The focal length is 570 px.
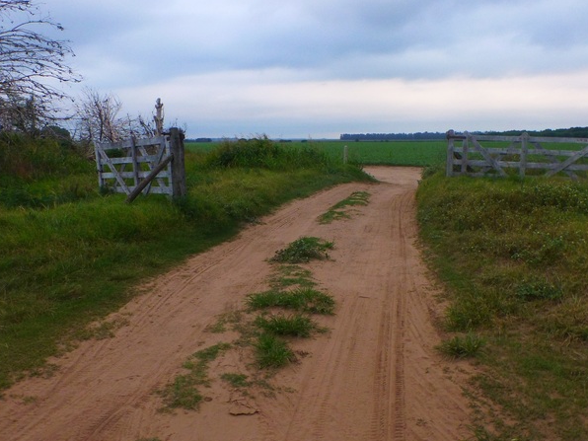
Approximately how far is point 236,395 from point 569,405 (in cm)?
259

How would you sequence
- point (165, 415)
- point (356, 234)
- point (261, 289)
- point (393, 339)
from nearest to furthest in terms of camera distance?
point (165, 415) → point (393, 339) → point (261, 289) → point (356, 234)

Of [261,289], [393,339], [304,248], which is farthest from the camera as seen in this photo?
[304,248]

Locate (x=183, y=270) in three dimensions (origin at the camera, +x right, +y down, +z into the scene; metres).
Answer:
(-1.65, 0.76, 8.54)

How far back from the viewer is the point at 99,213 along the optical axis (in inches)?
380

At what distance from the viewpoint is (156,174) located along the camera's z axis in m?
11.4

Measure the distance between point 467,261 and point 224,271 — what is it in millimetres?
3595

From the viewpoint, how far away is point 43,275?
7325 millimetres

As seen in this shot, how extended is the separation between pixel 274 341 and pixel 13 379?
7.62 ft

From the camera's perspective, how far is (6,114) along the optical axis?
14863mm

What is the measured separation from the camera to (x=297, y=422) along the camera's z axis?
14.0 ft

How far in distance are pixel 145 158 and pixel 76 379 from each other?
757 centimetres

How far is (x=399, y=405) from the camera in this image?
4.51 metres

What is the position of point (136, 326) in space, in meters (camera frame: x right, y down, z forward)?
(-1.72, 1.16, 6.24)

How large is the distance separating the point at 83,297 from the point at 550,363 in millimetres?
5231

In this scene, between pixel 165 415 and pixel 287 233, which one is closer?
pixel 165 415

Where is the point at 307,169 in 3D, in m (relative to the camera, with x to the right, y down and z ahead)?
(0.55, -2.09, 23.37)

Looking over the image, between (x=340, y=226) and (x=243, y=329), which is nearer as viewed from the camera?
(x=243, y=329)

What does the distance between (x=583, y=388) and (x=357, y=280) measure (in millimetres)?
3813

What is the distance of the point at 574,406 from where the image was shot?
4.27m

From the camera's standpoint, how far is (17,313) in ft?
20.6

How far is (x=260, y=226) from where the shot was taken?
12.4 meters
